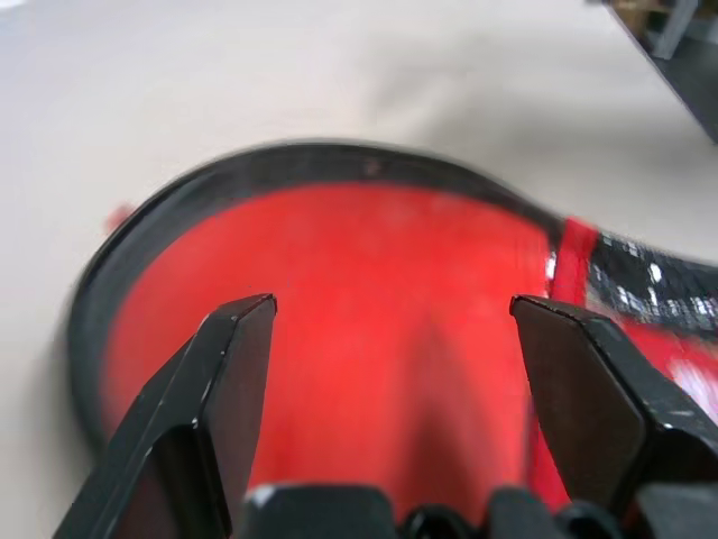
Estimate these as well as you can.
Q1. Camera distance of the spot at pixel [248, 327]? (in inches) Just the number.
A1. 3.1

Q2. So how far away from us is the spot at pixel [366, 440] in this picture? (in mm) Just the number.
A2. 122

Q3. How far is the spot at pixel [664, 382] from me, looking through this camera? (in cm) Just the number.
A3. 6.3

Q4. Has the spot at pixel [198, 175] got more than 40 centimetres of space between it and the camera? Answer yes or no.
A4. No

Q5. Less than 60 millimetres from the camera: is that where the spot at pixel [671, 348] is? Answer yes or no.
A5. No

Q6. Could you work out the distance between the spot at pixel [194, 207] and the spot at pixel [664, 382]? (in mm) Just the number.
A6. 172

